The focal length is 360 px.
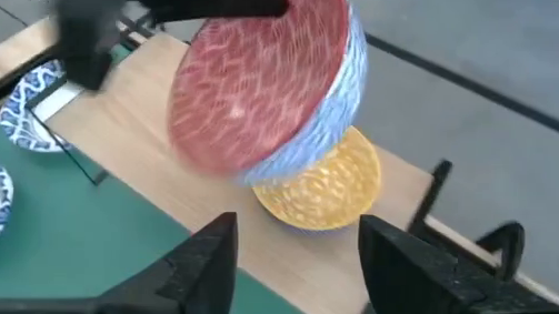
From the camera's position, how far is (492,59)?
1850 mm

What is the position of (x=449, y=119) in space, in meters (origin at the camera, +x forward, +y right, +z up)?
(1.617, 0.747, 0.165)

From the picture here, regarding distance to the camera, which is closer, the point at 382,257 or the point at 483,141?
the point at 382,257

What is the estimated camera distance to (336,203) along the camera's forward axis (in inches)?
14.53

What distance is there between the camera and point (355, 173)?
0.39 metres

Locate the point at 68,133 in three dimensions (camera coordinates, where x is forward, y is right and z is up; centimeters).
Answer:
(40.5, -24.4, 2.7)

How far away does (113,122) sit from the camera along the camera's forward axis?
0.42m

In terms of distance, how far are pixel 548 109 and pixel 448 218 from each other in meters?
0.81

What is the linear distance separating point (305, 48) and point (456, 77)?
177.1 centimetres

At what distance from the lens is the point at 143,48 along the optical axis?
482 mm

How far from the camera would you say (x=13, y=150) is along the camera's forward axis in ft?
1.83

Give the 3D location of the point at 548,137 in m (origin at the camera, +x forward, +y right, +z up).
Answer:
(1.601, 1.168, 0.086)

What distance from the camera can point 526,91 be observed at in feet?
5.70

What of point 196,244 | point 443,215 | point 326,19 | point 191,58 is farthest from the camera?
point 443,215

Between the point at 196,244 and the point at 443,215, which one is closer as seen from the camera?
the point at 196,244

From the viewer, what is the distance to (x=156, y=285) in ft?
0.20

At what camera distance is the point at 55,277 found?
0.46 metres

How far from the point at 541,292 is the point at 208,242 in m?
0.54

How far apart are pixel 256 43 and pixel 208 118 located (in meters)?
0.06

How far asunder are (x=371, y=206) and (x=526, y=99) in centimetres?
173.0

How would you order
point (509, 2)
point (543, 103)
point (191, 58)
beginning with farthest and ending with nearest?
1. point (509, 2)
2. point (543, 103)
3. point (191, 58)

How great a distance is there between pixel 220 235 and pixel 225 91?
7.68 inches
